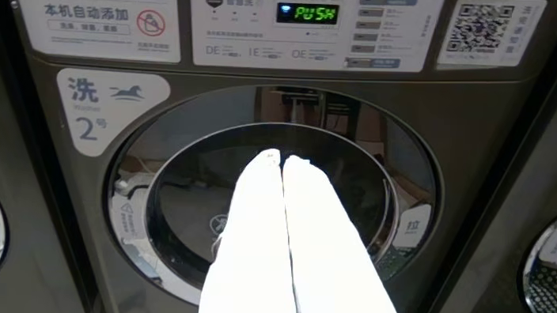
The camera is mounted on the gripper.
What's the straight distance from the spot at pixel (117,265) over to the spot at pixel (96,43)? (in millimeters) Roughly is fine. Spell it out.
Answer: Four hundred sixty-five millimetres
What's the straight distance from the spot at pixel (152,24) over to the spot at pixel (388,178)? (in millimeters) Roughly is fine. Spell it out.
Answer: Four hundred ten millimetres
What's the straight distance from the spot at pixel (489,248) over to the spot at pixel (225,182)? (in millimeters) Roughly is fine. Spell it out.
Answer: Four hundred seventy-seven millimetres
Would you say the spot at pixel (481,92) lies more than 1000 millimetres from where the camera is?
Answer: No
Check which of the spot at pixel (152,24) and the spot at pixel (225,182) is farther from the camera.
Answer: The spot at pixel (225,182)
